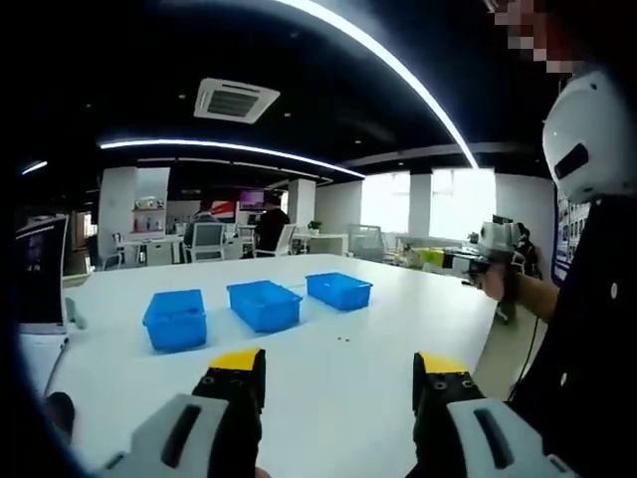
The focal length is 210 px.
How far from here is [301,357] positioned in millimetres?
291

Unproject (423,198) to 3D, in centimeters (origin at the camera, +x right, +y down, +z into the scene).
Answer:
(190.3, -114.9, 391.4)

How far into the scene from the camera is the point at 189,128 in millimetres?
2293

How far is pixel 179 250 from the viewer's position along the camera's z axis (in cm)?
255.6

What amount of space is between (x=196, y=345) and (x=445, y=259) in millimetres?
455

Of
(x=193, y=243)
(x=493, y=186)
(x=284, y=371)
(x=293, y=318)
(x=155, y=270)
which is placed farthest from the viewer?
(x=493, y=186)

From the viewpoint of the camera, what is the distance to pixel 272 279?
2.505 ft

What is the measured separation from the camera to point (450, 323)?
16.49 inches

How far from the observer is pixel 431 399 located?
0.06 m

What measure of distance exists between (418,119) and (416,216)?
2.12 m

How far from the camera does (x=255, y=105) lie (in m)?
1.90

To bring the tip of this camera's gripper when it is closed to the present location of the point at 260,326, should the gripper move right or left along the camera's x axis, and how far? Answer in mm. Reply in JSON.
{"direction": "left", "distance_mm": 132}

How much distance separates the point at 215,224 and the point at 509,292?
8.519 feet

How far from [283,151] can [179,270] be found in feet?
11.47

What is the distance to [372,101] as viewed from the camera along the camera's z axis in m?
2.08

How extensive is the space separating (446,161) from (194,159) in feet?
16.73

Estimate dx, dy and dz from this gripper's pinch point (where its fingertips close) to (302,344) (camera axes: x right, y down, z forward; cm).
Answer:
(-4.6, 10.1, 20.6)

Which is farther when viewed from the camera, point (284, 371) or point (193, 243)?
point (193, 243)

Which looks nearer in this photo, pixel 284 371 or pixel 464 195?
pixel 284 371

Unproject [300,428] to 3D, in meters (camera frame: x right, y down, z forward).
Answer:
(-0.031, 0.177, 0.158)

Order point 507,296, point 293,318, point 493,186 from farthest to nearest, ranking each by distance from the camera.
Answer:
point 493,186 > point 293,318 > point 507,296

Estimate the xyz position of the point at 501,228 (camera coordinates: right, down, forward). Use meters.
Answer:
(0.296, -0.045, 0.274)

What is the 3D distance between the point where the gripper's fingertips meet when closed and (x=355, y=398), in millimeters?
151

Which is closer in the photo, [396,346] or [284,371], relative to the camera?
[284,371]

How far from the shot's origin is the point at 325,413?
0.597 ft

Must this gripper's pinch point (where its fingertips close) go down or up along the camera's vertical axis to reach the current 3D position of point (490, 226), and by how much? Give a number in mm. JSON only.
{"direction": "up", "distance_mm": 100}

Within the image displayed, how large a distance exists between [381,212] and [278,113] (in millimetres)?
3031
